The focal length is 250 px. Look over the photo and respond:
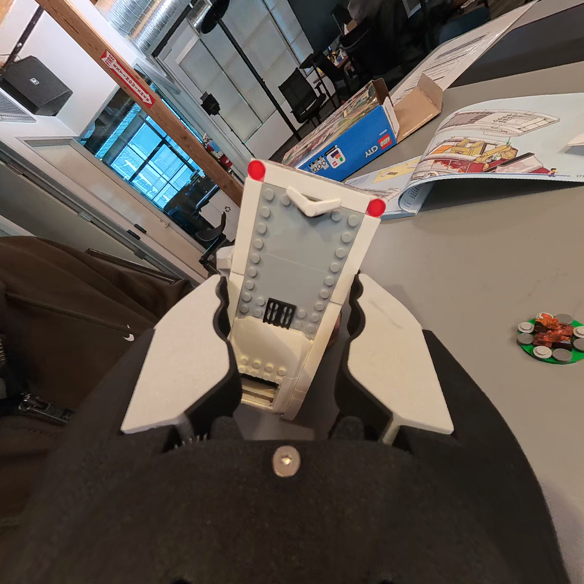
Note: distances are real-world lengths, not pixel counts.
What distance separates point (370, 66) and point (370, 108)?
7.136 ft

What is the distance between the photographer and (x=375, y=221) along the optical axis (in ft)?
0.375

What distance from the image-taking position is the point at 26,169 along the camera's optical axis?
245.2cm

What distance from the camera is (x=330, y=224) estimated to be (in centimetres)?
11.6

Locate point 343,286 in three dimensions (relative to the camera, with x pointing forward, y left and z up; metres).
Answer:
(0.131, -0.028, 0.003)

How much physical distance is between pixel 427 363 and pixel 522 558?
0.137 feet

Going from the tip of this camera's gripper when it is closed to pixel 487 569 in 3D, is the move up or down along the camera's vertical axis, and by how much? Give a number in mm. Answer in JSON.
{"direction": "down", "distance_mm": 51}

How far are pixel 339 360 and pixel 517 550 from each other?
212 millimetres

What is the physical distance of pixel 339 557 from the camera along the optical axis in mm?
39

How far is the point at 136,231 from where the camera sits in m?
3.097

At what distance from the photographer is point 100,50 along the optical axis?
83.20 inches

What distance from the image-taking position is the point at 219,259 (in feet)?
0.538

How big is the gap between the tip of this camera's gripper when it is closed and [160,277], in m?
0.772

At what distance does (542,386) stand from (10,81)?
4.834 metres

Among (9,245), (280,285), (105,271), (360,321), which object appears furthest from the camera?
(105,271)

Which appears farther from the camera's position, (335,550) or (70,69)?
(70,69)

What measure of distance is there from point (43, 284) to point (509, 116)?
0.529 metres

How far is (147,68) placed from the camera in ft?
11.954

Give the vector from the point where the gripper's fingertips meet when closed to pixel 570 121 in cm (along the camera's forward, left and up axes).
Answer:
(8.3, -26.0, 15.0)

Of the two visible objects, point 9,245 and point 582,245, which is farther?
point 9,245

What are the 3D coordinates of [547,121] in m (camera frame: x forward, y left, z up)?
(0.236, -0.247, 0.164)

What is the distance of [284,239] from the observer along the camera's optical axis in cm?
12.2

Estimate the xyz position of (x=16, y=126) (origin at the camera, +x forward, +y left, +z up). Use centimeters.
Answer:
(256.7, 288.9, 173.2)

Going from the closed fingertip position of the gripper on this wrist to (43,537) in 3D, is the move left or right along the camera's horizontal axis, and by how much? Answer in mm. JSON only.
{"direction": "left", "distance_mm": 43}

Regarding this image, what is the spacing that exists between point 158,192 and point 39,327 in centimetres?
551.2

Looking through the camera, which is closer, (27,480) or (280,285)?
(280,285)

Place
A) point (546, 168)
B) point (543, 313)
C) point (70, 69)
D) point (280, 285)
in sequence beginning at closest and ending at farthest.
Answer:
point (280, 285) < point (543, 313) < point (546, 168) < point (70, 69)
